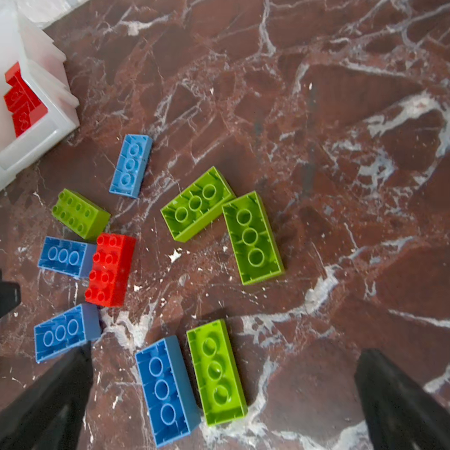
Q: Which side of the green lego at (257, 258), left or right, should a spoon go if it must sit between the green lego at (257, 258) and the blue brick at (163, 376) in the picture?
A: left
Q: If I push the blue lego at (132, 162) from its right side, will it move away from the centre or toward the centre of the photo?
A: away from the centre
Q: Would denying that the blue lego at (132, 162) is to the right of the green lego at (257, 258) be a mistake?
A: no
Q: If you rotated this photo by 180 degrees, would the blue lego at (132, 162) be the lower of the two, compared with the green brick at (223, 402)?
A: yes
